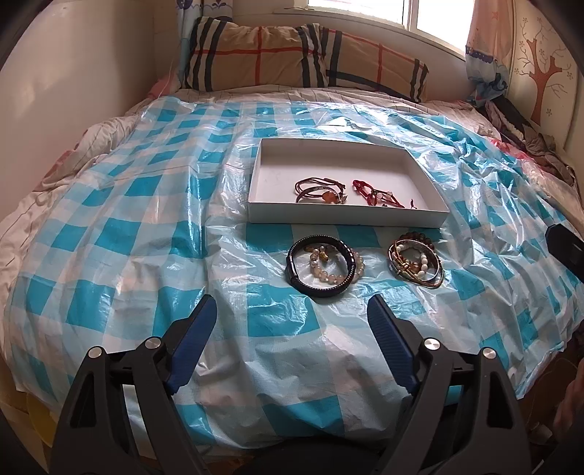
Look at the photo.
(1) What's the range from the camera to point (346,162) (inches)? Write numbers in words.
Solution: Sixteen inches
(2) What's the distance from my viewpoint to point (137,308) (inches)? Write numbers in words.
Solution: Seven inches
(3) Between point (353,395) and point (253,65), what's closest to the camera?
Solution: Point (353,395)
